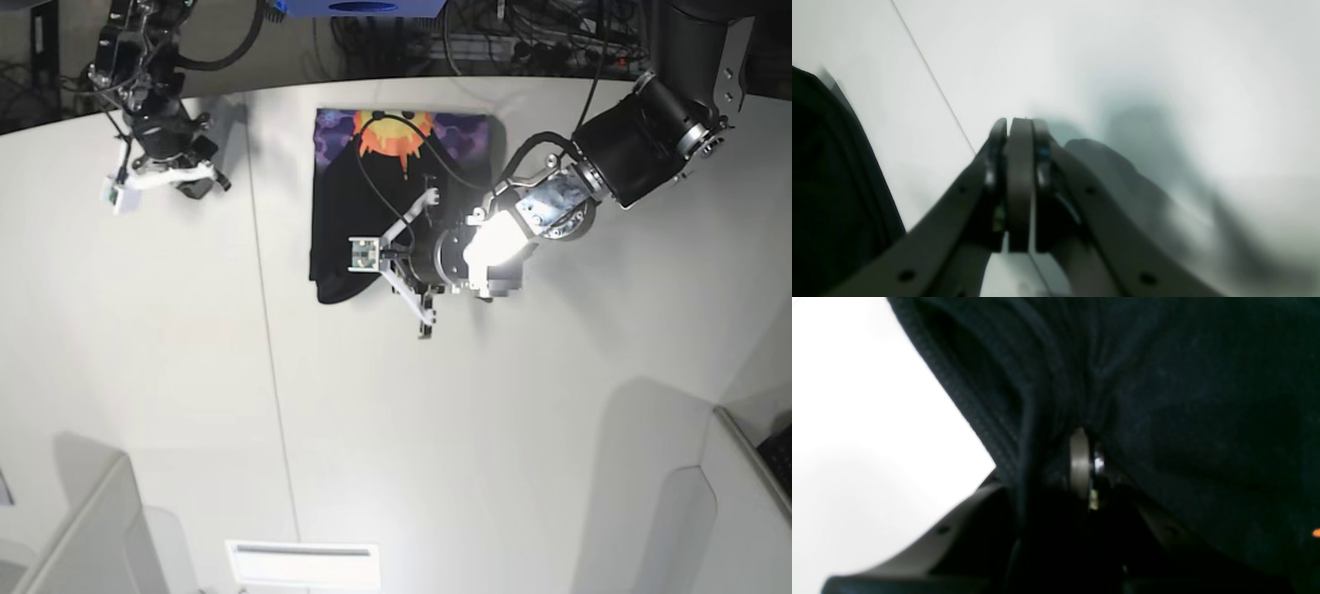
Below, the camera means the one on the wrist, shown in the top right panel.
The real-world distance between the point at 1075,236 and the point at 1188,105 is approximately 0.08 m.
The real-world distance between the point at 1022,273 and the point at 1300,241 is approximately 0.12 m.
The real-world distance between the point at 864,204 and the point at 1009,29 is approximately 0.15 m.
The distance between the camera and the point at 1075,236 comes out to 0.08 m.
The z-distance from the camera to the point at 1009,29 is 0.15 m.
When the point at 822,45 and the point at 1188,105 are compared by camera distance, the farther is the point at 822,45.
Of the two, the point at 1022,273 and the point at 864,204, the one nearest the camera is the point at 1022,273.
